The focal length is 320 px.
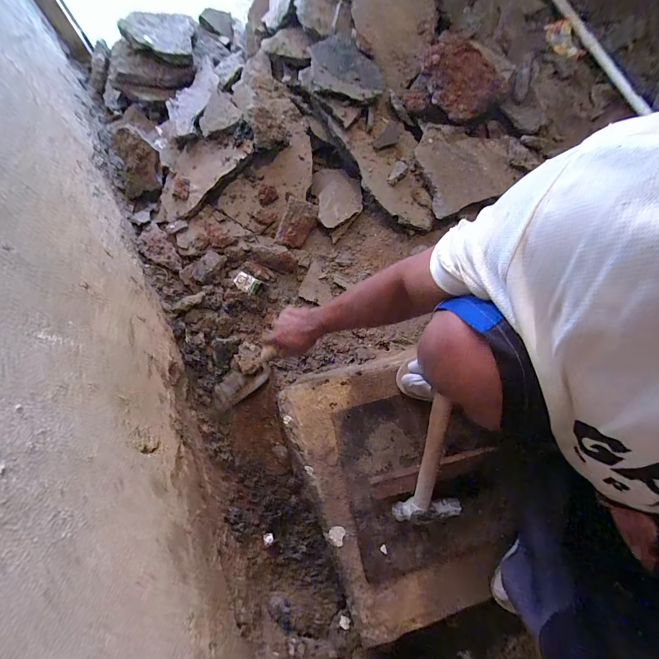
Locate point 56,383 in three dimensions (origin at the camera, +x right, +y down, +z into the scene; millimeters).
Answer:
(-305, 60, 359)

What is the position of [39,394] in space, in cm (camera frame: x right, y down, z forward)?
(-29.8, 6.6, 33.0)

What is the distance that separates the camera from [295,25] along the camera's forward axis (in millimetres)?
839

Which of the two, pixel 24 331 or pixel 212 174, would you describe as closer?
pixel 24 331

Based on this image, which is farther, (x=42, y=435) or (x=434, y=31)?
(x=434, y=31)

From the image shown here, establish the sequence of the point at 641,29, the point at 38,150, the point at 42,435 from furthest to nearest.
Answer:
the point at 641,29 → the point at 38,150 → the point at 42,435

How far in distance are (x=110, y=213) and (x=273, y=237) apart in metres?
0.37

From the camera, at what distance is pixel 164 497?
1.538 feet

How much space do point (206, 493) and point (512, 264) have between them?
653mm

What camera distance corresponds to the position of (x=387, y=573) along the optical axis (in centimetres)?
57.8

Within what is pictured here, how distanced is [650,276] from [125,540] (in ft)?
1.65

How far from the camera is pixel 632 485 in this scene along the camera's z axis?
0.701 feet

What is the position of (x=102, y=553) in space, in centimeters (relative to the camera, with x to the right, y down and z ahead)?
(-22.6, 22.3, 32.0)

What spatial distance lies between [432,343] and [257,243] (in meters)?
0.66

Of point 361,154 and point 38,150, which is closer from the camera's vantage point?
point 38,150

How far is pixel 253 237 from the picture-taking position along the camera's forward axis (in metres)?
0.84

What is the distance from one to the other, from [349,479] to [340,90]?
876 mm

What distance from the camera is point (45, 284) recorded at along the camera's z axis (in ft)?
1.32

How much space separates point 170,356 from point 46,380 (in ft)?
1.15

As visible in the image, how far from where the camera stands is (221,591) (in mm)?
521

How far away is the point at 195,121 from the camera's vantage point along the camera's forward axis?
81.6 cm

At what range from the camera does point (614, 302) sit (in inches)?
6.38

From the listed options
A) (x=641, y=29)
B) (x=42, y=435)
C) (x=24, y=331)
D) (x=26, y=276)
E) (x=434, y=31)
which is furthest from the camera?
(x=641, y=29)
